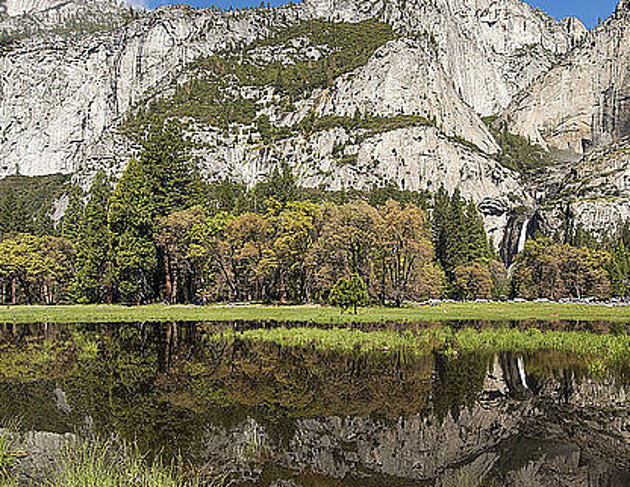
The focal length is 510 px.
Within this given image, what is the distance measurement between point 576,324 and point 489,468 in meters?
35.9

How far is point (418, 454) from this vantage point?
10636 millimetres

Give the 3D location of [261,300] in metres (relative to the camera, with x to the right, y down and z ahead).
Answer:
(-8.27, 9.01, 79.39)

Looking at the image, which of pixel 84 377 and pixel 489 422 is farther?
pixel 84 377

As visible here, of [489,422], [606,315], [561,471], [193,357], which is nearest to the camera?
[561,471]

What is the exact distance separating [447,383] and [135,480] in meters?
13.0

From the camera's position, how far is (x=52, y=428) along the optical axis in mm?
12408

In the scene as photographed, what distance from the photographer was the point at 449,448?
10.9 m

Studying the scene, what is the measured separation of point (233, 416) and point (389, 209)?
186ft

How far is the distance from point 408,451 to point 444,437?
55.2 inches

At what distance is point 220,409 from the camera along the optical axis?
1458 cm

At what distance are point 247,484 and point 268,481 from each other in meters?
0.40

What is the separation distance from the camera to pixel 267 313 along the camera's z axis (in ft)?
165

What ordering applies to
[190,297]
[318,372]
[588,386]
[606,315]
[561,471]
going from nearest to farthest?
[561,471] < [588,386] < [318,372] < [606,315] < [190,297]

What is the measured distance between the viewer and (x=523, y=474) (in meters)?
9.27

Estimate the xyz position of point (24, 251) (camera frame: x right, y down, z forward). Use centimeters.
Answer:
(-4541, 158, 8329)

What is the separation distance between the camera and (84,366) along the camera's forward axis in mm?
21841

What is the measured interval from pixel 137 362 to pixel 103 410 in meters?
9.23

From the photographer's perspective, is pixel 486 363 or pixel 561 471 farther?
pixel 486 363

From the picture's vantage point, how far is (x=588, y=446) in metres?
10.8

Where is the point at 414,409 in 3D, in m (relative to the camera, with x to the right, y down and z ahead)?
(2.95, 4.94, 14.59)

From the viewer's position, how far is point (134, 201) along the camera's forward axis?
71405 mm

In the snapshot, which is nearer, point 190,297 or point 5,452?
point 5,452
